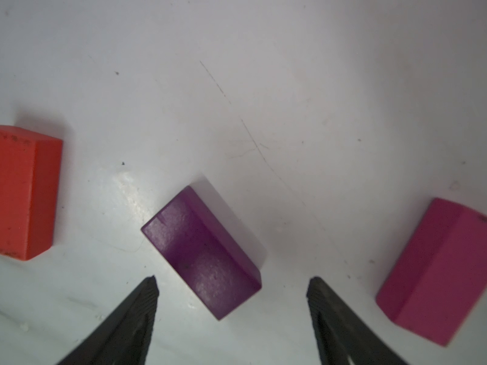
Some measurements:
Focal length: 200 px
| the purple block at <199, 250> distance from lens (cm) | 10 |
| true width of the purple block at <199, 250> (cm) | 3 |
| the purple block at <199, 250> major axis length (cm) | 6 |
